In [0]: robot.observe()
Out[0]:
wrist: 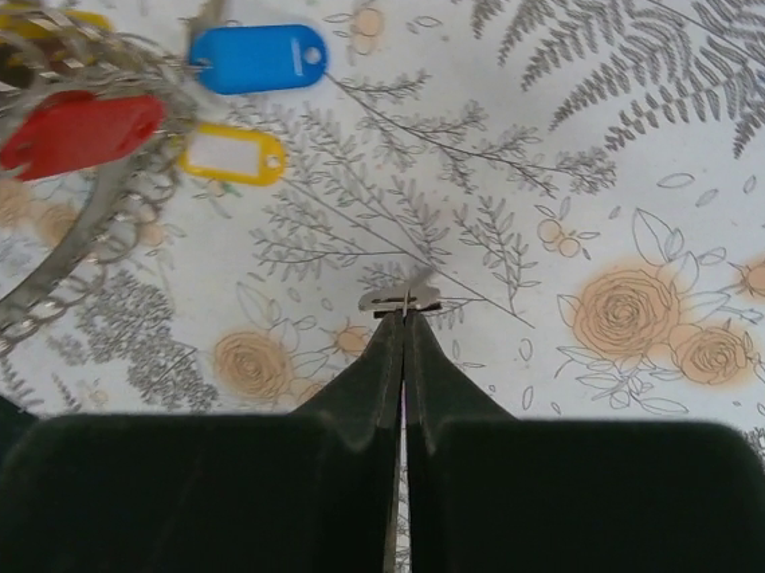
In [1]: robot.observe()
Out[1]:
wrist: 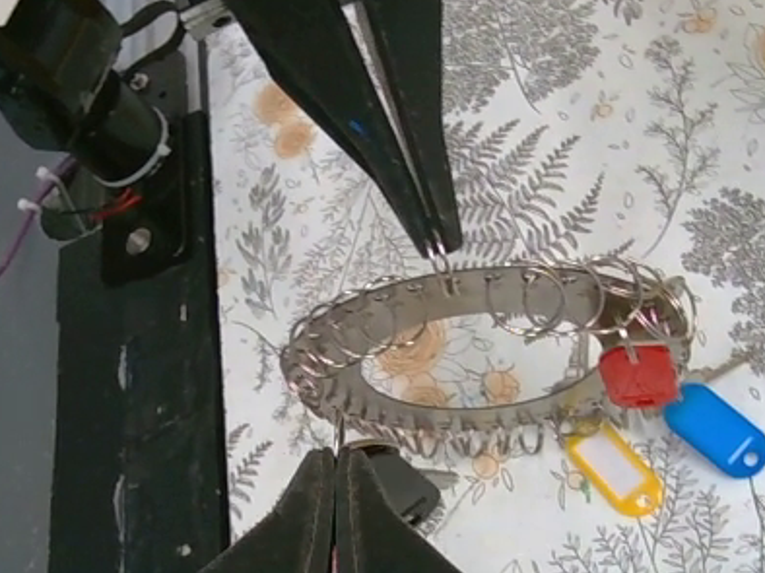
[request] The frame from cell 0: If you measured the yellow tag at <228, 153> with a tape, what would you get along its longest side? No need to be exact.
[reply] Approx. 43mm
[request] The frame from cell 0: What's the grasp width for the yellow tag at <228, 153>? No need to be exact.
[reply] Approx. 23mm
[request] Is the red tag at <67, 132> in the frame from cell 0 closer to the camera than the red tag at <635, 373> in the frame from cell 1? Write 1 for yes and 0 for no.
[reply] 1
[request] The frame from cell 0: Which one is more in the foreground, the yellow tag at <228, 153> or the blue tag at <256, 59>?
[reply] The blue tag
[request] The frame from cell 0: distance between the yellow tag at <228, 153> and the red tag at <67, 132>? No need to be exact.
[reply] Approx. 100mm
